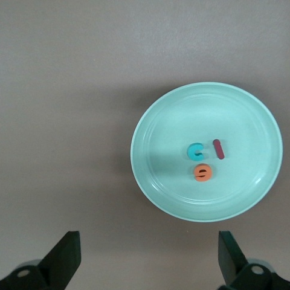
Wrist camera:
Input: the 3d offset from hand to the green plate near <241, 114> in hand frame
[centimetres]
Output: right by 11.0 centimetres / up by 9.2 centimetres / forward by 14.7 centimetres
